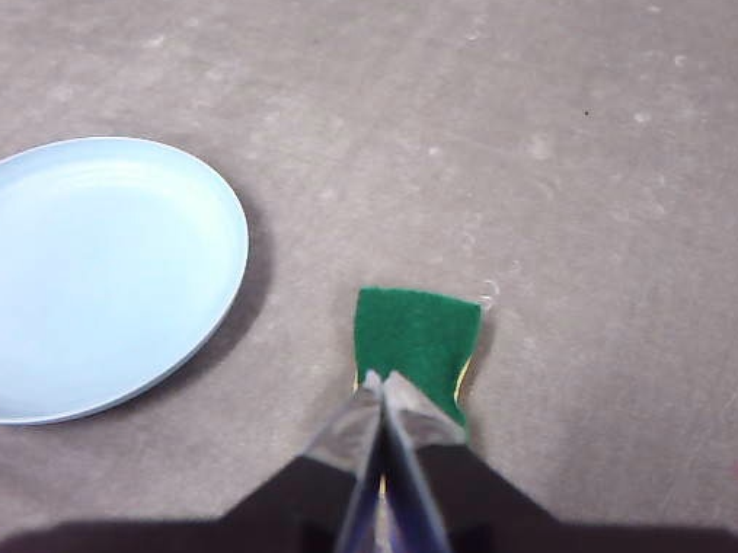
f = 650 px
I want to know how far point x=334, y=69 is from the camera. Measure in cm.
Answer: About 52.3 cm
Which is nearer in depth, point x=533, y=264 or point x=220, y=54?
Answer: Point x=533, y=264
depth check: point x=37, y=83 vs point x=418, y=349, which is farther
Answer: Point x=37, y=83
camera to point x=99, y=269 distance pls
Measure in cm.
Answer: About 40.2 cm
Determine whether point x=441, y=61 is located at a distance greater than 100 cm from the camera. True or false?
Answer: False
